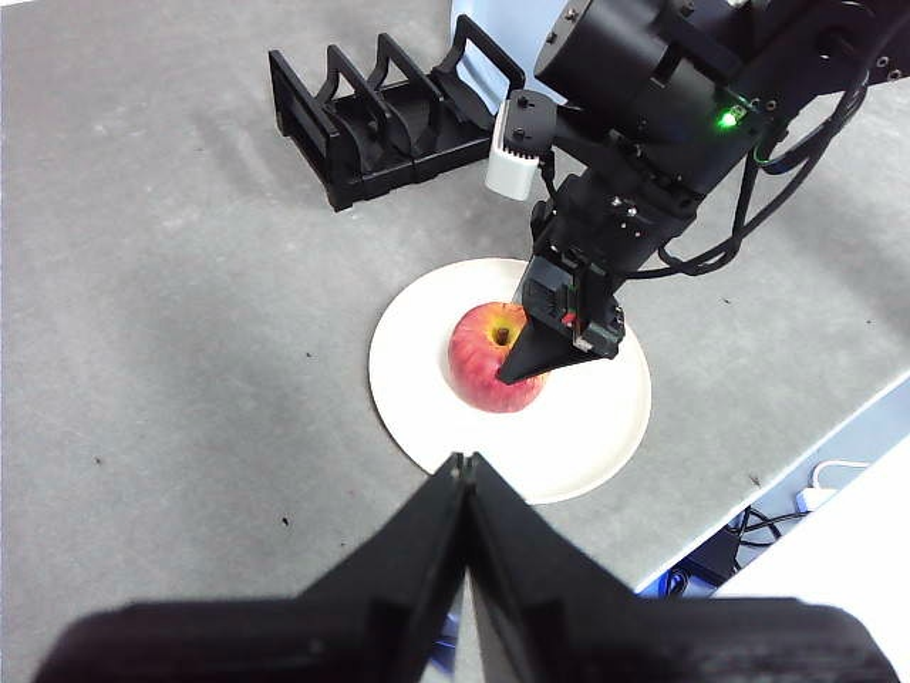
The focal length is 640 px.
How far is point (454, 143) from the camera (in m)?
0.597
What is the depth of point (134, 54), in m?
0.638
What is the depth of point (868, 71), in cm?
25.6
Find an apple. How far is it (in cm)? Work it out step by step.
Pixel: (488, 330)
Endpoints: (473, 309), (512, 411)
Apparent size = √((512 − 473)² + (411 − 309)²) = 109 px
Real size ≈ 7.7 cm
Depth = focal length × real size / apparent size = 640 × 7.7 / 109 = 45.2 cm
